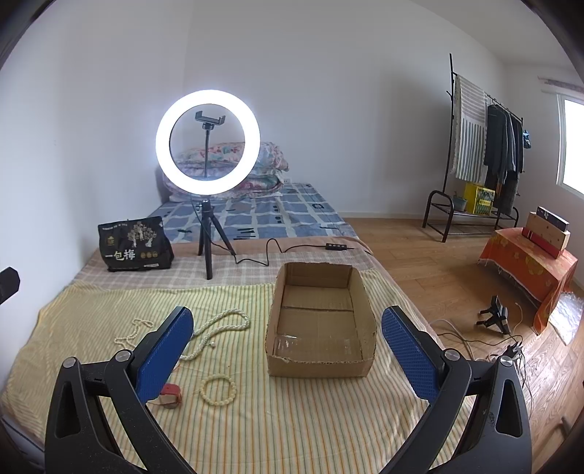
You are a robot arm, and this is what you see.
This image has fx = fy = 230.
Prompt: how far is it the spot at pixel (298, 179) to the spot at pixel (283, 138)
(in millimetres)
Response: That's roughly 357mm.

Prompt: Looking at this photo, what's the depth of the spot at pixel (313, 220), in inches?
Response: Its depth is about 39.9in.

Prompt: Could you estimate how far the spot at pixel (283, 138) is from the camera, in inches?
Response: 63.7in, roughly.

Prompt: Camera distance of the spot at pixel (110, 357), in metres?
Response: That's 0.285m.

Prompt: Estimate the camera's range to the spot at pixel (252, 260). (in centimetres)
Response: Depth: 63.0cm.

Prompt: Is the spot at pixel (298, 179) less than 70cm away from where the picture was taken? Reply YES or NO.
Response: NO

